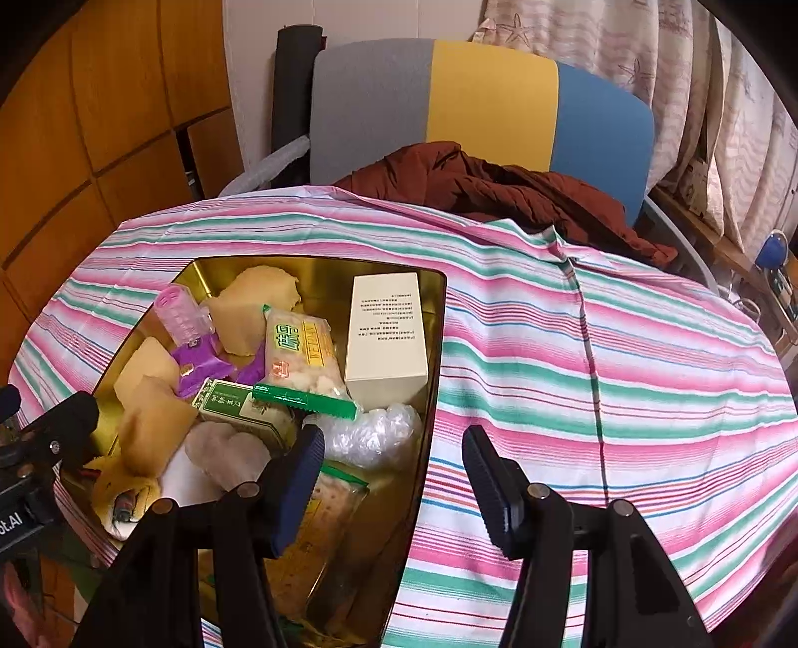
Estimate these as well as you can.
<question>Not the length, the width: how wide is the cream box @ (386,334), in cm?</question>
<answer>5.0 cm</answer>
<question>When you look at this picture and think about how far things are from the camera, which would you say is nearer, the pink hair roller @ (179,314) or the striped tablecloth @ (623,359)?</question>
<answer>the pink hair roller</answer>
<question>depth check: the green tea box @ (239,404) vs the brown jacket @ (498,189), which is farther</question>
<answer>the brown jacket</answer>
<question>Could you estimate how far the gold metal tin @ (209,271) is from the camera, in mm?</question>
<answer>286 mm</answer>
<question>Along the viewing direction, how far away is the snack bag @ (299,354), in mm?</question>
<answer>191 mm</answer>
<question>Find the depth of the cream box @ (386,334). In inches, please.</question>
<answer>7.8 in</answer>
